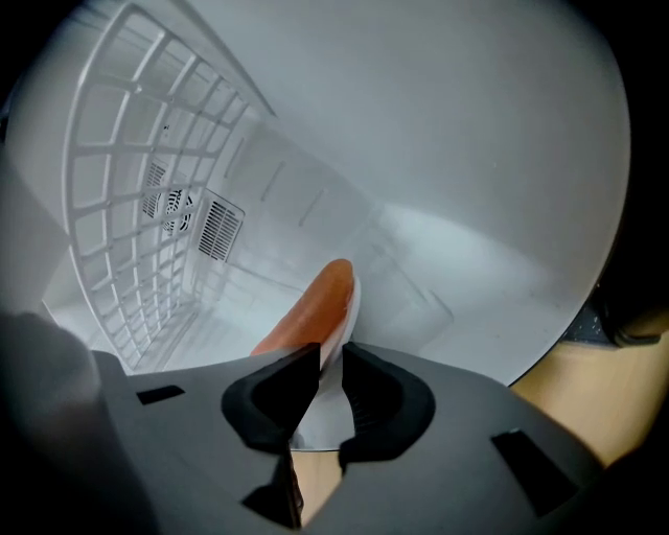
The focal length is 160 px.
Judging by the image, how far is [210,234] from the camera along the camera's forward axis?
0.662 ft

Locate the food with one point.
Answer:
(314, 308)

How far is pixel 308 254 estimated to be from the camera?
0.23m

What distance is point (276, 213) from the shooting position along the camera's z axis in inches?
7.74

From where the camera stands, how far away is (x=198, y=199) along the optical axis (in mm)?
167

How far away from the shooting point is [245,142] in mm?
149

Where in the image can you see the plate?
(353, 308)

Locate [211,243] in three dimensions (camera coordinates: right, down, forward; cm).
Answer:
(-19.0, -3.3, 20.9)

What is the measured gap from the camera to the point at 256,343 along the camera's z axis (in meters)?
0.29

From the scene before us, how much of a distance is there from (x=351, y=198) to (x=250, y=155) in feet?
0.46

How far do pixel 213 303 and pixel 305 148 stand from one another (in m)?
0.31

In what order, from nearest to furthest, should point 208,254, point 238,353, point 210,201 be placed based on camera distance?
point 210,201 → point 208,254 → point 238,353

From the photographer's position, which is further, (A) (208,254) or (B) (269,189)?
(A) (208,254)

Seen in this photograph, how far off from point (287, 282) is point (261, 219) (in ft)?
0.34

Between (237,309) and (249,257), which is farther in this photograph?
(237,309)

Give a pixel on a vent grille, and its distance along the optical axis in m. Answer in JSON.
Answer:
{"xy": [213, 230], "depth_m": 0.199}

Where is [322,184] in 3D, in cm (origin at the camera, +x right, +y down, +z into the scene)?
(-1.4, -10.0, 18.1)

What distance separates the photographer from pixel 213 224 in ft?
0.64

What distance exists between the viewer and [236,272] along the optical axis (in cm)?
23.5

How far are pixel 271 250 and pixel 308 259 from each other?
0.06 metres
